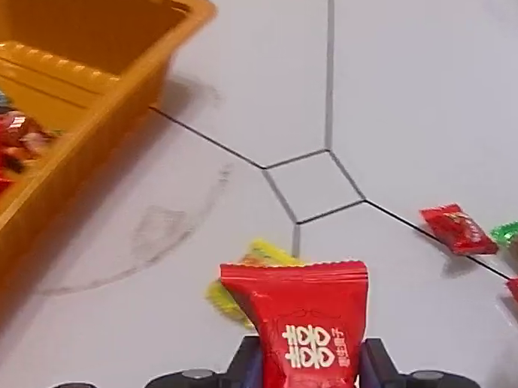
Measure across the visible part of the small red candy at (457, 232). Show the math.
Actual size ≈ 3.9 cm
Opposite edges: (432, 207), (480, 255)
Size in pixels = sqrt((480 - 432)^2 + (255 - 207)^2) = 68 px
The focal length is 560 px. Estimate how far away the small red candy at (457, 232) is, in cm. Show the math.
Depth = focal length * actual size / size in pixels = 560 * 3.9 / 68 = 32.1 cm
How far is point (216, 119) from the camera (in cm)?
35.6
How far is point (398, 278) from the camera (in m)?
0.299
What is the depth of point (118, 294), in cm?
27.1
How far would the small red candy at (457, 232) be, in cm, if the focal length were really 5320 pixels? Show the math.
Depth = focal length * actual size / size in pixels = 5320 * 3.9 / 68 = 305.1 cm
